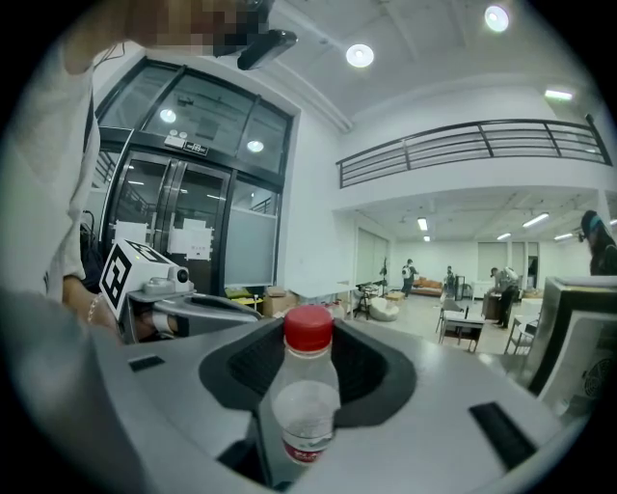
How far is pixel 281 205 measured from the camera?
2567mm

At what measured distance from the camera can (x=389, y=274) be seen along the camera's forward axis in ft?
20.63

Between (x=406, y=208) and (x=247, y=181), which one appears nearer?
(x=247, y=181)

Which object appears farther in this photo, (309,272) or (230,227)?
(309,272)

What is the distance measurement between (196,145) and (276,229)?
1866 mm

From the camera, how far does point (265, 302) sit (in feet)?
6.39

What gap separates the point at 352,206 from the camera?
290.8 centimetres

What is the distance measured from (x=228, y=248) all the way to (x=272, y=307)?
1095 millimetres

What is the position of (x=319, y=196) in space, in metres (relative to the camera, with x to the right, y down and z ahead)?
(0.144, -1.101, 2.926)

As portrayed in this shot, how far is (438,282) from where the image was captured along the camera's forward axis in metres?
5.18

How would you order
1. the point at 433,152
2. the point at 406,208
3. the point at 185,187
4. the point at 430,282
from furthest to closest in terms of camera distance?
the point at 430,282 > the point at 406,208 > the point at 433,152 > the point at 185,187

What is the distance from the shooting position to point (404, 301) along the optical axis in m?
4.91

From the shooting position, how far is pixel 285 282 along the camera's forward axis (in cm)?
237.5

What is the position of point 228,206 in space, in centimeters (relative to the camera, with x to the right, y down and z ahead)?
(-125.7, -62.9, 195.1)

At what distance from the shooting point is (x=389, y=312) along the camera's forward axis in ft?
11.18

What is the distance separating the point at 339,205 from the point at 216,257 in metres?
2.55

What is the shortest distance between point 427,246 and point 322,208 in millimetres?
5517
